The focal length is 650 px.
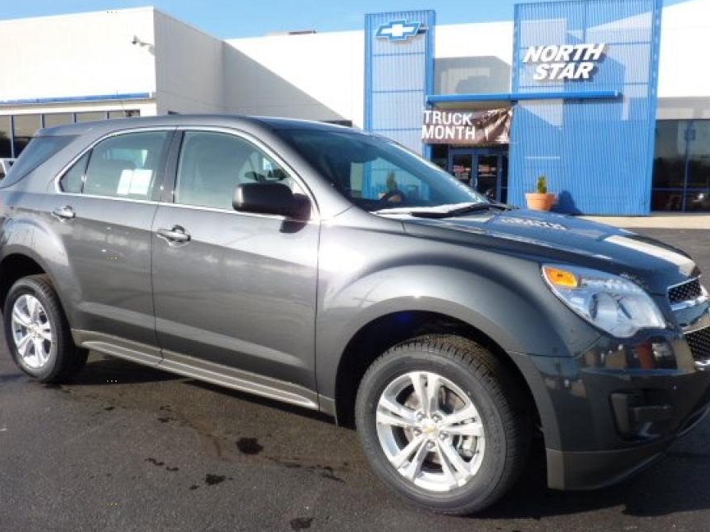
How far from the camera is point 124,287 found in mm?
3887

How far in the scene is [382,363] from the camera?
9.70 ft

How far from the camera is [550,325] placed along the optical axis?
8.46 ft

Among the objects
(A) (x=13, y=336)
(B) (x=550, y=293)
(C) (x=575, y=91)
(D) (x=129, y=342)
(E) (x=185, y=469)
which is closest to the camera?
(B) (x=550, y=293)

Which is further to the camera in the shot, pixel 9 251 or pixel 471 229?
pixel 9 251

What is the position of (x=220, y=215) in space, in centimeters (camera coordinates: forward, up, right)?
(354, 27, -73)

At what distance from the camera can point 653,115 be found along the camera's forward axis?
69.3ft

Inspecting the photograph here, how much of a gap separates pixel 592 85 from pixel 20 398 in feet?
69.6

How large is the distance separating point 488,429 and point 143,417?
229cm

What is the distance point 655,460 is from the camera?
2692 mm

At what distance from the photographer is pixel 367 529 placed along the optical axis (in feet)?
9.10

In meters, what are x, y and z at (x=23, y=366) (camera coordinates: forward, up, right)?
(4.64, -0.72, -2.36)

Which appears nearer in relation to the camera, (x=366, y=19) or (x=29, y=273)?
(x=29, y=273)

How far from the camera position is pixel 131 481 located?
319cm

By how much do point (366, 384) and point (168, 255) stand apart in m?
1.41

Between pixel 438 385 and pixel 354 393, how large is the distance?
0.58 metres

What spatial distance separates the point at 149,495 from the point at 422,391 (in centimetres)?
138

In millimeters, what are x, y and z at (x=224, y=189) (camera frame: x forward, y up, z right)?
(3645, 423, -727)

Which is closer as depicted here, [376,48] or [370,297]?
[370,297]

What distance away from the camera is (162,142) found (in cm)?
396

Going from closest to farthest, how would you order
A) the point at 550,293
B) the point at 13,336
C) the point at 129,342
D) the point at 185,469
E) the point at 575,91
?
1. the point at 550,293
2. the point at 185,469
3. the point at 129,342
4. the point at 13,336
5. the point at 575,91

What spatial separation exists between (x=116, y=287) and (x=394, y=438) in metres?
1.97

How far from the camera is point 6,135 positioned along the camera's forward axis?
26.4 metres
